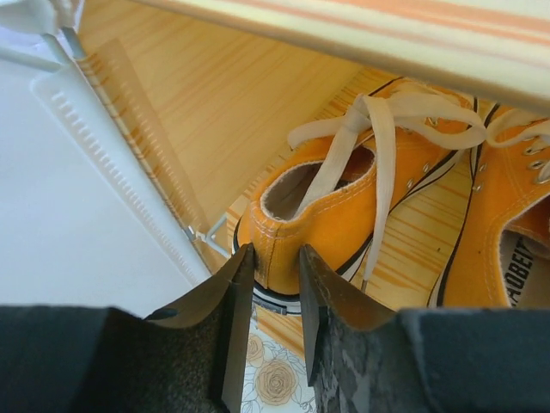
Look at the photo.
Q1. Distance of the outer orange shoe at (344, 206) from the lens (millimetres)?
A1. 153 millimetres.

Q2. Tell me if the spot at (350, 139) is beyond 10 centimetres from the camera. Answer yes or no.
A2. Yes.

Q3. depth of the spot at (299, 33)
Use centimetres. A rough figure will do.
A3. 6 centimetres.

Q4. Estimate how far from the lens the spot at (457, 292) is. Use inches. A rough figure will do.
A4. 6 inches.

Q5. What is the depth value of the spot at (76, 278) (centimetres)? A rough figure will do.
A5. 17 centimetres.

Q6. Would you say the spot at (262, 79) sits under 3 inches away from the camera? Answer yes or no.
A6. No.

